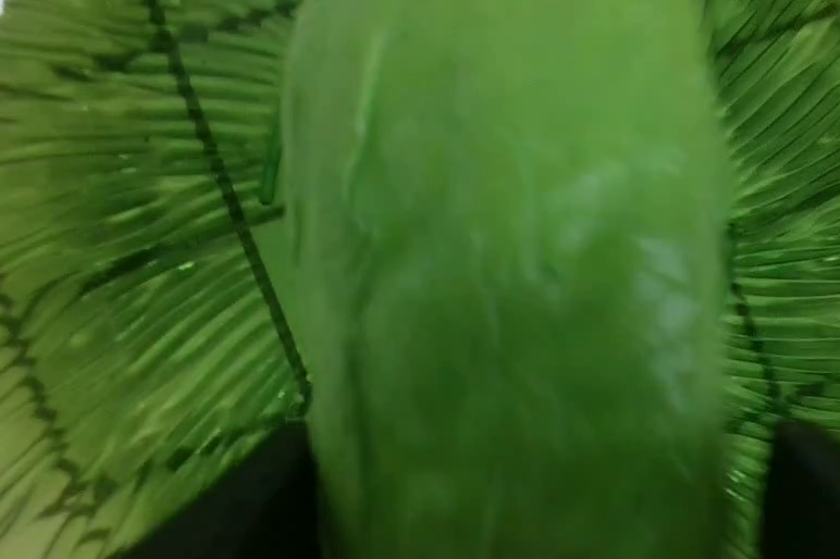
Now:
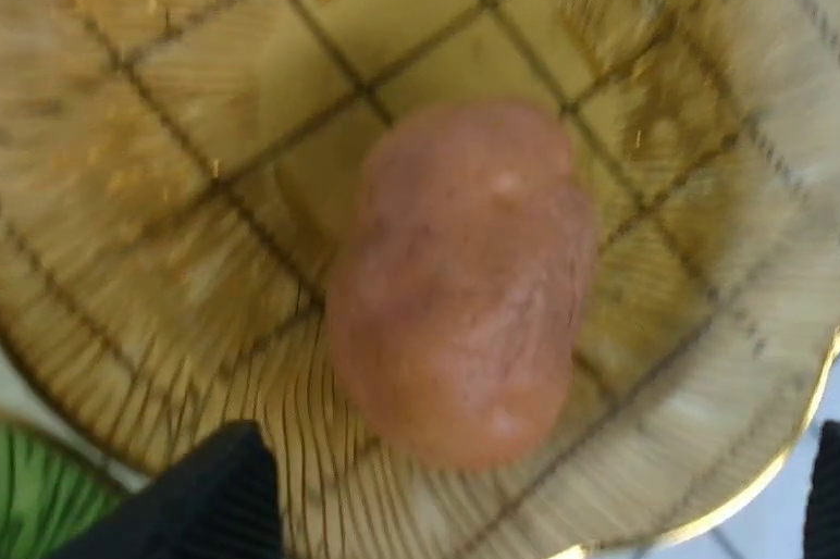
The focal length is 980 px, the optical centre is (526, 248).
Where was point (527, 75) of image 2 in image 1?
out of view
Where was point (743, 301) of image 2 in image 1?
out of view
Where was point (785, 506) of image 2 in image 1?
out of view
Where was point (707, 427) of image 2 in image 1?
out of view
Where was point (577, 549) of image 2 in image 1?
out of view
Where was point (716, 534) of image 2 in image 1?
out of view
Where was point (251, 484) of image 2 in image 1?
on the gripper
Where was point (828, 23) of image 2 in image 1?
out of view
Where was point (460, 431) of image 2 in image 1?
out of view
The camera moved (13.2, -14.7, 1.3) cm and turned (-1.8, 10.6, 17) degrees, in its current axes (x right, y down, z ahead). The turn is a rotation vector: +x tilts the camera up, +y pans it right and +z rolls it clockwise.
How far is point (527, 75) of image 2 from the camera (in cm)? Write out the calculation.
Match in image 1: out of view, so can't triangulate
Depth by eye ≈ 29.6 cm
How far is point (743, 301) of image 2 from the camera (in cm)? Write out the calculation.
Match in image 1: out of view, so can't triangulate
Depth by eye ≈ 29.8 cm
